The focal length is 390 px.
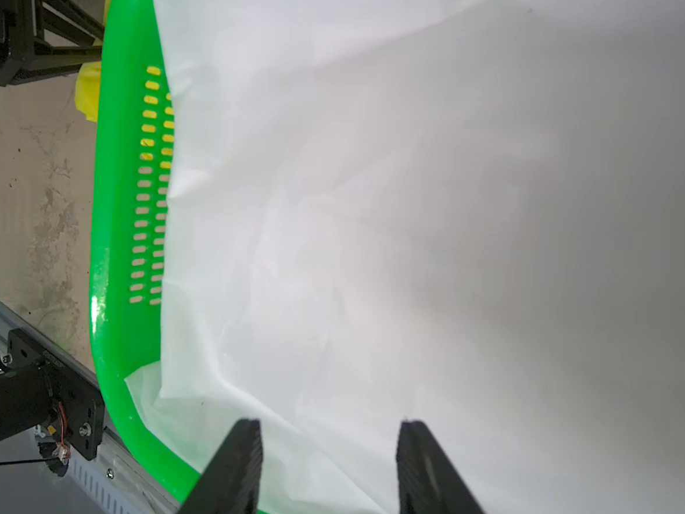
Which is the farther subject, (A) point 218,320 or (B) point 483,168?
(A) point 218,320

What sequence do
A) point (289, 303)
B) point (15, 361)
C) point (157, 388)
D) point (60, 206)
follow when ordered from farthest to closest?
point (15, 361), point (60, 206), point (157, 388), point (289, 303)

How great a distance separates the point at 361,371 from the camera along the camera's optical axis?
18.3 centimetres

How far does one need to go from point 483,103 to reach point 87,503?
1.797 ft

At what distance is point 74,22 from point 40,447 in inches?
17.91

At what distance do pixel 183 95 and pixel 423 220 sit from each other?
12.5cm

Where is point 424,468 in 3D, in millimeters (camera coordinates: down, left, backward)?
(39, -16, -81)

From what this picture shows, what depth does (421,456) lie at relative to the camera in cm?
8.5

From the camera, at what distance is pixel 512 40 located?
128mm

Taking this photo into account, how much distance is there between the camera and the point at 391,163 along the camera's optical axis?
158mm

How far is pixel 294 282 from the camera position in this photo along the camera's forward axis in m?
0.191

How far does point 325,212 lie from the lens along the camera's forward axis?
0.578 feet

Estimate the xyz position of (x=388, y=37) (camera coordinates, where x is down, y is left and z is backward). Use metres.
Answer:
(-0.077, -0.017, -0.142)

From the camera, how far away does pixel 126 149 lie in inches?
8.04

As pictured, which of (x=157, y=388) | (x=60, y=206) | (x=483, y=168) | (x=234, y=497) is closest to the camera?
(x=234, y=497)

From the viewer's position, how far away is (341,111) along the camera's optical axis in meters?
0.160

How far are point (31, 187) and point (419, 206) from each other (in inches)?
19.90

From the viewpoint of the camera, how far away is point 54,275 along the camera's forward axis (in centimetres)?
44.3

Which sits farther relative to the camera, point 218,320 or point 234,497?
point 218,320

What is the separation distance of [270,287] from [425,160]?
0.096m

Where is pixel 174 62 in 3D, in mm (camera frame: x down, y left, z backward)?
(-84, 79, -173)

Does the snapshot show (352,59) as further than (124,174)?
No

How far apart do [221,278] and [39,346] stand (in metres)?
0.414
